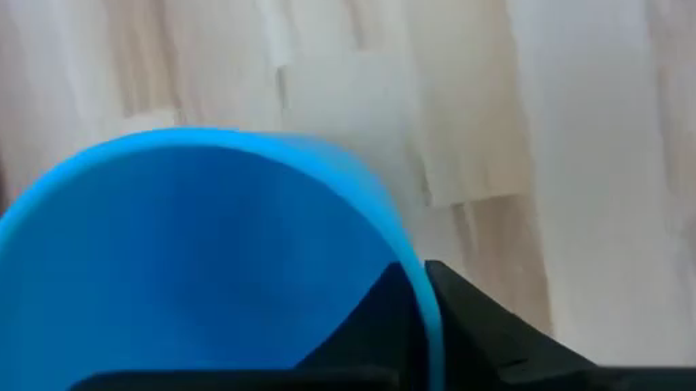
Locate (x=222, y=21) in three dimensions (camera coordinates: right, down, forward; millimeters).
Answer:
(-48, -68, 174)

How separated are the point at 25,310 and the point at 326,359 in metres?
0.07

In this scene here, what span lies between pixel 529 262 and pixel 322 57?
0.357 feet

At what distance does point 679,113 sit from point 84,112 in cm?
22.8

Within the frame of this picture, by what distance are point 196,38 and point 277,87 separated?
3.9cm

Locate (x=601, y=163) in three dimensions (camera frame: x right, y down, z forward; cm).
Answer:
(9.0, -1.1, 15.0)

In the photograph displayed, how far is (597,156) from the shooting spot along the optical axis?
0.493ft

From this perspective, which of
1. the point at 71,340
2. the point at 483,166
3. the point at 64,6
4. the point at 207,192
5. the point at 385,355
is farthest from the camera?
the point at 64,6

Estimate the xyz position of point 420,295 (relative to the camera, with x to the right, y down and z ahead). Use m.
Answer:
(0.013, 0.018, 0.079)

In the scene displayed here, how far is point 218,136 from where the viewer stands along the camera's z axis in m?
0.07

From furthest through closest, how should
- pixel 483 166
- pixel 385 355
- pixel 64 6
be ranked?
1. pixel 64 6
2. pixel 483 166
3. pixel 385 355

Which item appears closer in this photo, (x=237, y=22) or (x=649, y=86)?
(x=649, y=86)

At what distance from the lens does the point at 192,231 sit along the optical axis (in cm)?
13.5

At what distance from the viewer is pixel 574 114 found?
0.494 feet

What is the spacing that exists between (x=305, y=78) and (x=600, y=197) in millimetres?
117

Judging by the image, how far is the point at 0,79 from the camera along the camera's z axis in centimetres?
19.8

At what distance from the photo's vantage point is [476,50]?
0.16 metres

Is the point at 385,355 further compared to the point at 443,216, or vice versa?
the point at 443,216

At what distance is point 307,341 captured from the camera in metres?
0.14

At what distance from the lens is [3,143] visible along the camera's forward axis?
0.659 ft

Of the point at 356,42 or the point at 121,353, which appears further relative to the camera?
the point at 356,42

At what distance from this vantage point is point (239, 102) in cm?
17.6

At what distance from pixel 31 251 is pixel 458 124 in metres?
0.13
